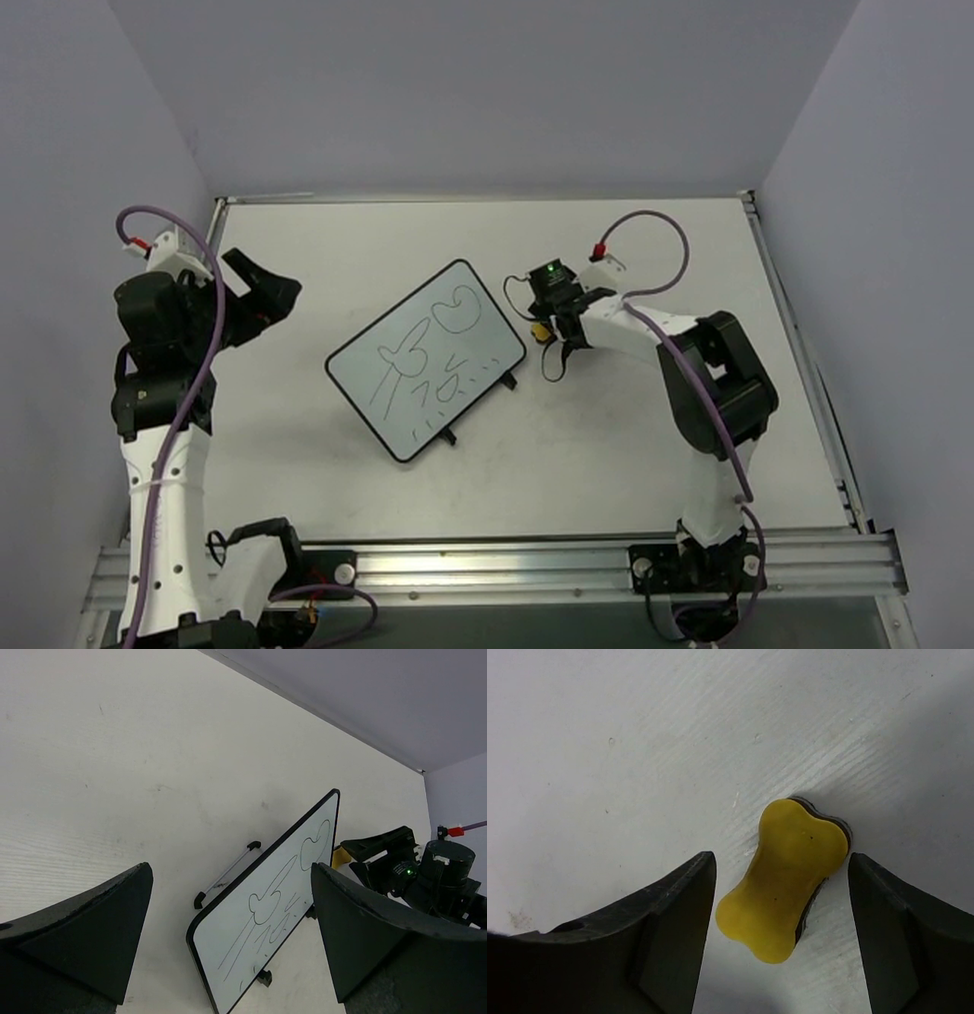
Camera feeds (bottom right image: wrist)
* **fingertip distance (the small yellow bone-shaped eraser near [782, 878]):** 1.1 centimetres
